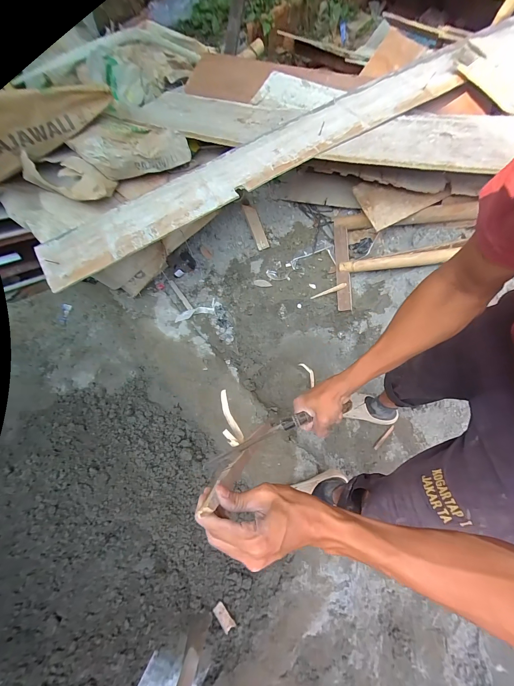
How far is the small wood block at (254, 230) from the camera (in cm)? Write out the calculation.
Opposite edges: (247, 205), (264, 250)
Actual size ≈ 23.4 cm
Size in pixels = √((264 - 247)² + (250 - 205)²) = 48 px
Focal length ≈ 270 px
Depth = focal length × actual size / size in pixels = 270 × 23.4 / 48 = 131.6 cm
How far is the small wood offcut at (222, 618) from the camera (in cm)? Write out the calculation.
Opposite edges: (216, 604), (231, 630)
Actual size ≈ 9.5 cm
Size in pixels = √((231 - 216)² + (630 - 604)²) = 30 px
Depth = focal length × actual size / size in pixels = 270 × 9.5 / 30 = 85.5 cm
